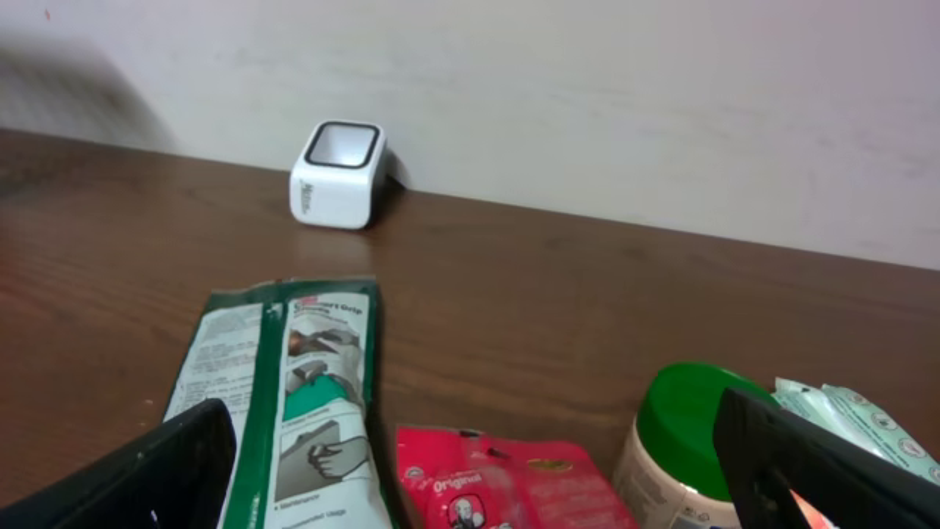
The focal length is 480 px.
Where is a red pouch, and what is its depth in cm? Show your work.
Position in the image: (485, 482)
Endpoints: (400, 478), (602, 478)
Size in pixels = 602 - 400 = 202 px
Actual size ≈ 10.3 cm
Depth = focal length * actual size / size in pixels = 480 * 10.3 / 202 = 24.5 cm
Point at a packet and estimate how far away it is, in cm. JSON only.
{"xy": [282, 346], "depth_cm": 31.5}
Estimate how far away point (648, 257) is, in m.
0.53
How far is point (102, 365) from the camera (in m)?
0.33
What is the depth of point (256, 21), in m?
0.57
